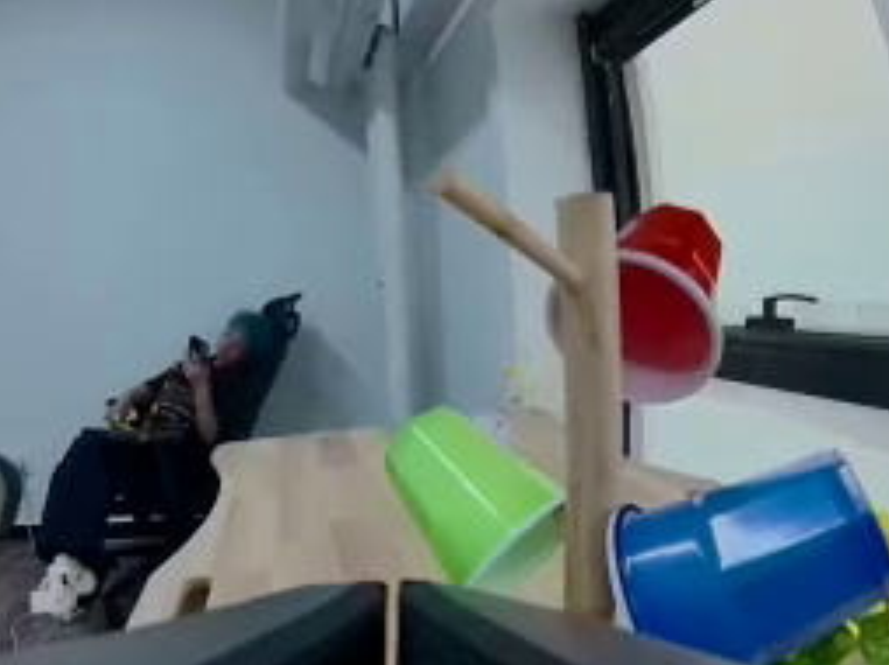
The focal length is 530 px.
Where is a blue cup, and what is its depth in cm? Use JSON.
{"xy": [747, 572], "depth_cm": 12.8}
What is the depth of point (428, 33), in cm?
182.1
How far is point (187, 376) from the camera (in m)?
1.958
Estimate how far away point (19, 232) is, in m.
2.041
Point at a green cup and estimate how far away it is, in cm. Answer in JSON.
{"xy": [491, 516], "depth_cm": 20.0}
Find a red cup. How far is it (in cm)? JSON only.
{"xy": [670, 250], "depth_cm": 19.9}
